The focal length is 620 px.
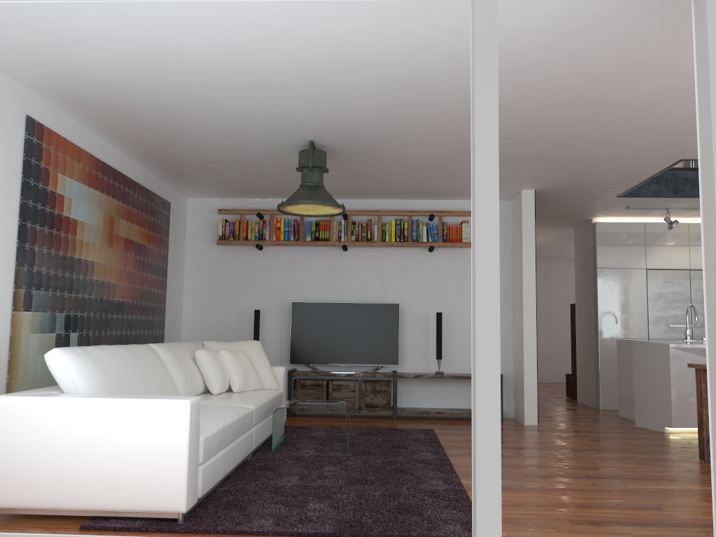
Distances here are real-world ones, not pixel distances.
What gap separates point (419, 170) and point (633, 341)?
2972 millimetres

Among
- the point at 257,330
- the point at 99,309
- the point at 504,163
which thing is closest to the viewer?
the point at 99,309

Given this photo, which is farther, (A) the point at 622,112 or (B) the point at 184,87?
(A) the point at 622,112

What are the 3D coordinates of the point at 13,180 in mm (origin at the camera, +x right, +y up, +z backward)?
(-2193, 563, -3948)

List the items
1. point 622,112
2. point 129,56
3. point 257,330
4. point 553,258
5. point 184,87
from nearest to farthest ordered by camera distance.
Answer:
point 129,56
point 184,87
point 622,112
point 257,330
point 553,258

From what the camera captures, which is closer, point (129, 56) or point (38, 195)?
point (129, 56)

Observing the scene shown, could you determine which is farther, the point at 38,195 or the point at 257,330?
the point at 257,330

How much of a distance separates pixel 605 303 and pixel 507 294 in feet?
5.75

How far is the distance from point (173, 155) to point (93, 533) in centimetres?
361

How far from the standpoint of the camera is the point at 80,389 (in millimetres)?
3238

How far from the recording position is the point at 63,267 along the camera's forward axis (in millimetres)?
4557

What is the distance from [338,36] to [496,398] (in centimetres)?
212

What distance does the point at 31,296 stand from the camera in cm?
415

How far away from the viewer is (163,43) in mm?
3422

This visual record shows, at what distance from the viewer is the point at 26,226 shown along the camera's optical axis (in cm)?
407

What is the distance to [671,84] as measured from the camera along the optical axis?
12.7ft

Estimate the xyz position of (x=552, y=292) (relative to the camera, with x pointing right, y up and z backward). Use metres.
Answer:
(3.98, -0.49, -12.68)

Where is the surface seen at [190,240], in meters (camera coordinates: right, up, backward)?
(-2.00, 0.34, -7.39)

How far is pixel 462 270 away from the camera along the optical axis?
284 inches

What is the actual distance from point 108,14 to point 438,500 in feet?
10.1

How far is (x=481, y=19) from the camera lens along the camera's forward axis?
2.34 m

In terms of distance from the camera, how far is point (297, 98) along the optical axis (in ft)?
13.8

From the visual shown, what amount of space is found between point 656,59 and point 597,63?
1.03 feet
